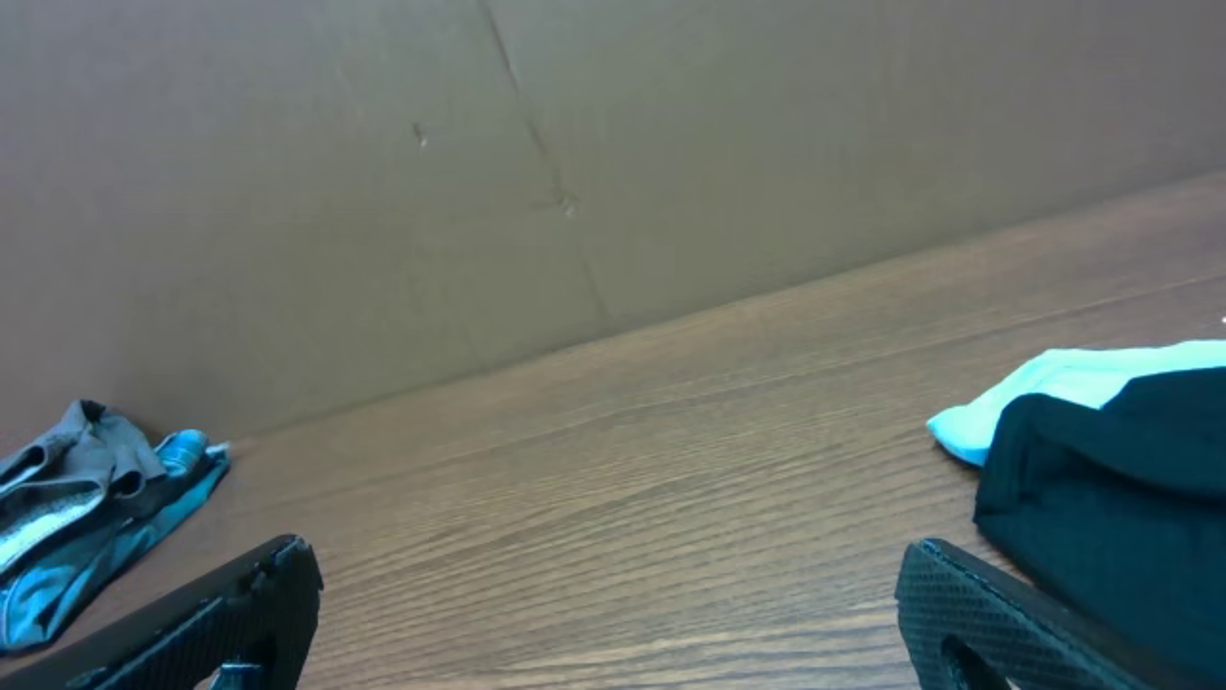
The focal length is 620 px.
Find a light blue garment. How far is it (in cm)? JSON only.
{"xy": [62, 577], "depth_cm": 50.0}
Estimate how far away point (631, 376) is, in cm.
55.9
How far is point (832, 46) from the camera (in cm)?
53.0
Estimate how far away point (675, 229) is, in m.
0.608
